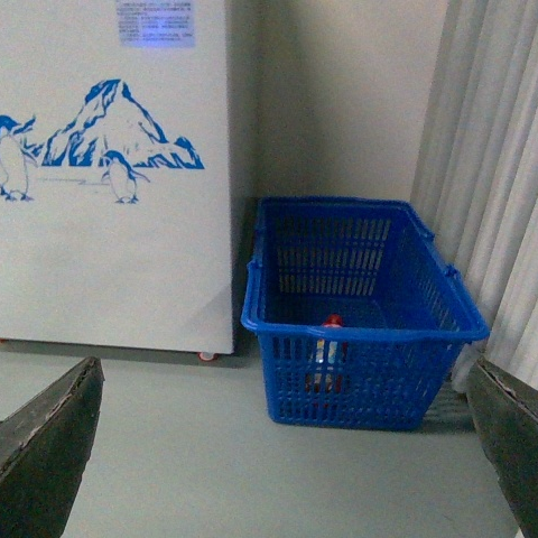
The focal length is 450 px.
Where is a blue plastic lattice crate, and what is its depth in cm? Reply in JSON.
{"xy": [390, 387], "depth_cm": 70.2}
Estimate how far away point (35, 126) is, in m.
0.631
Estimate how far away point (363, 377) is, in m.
0.695
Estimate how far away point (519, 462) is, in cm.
8.5
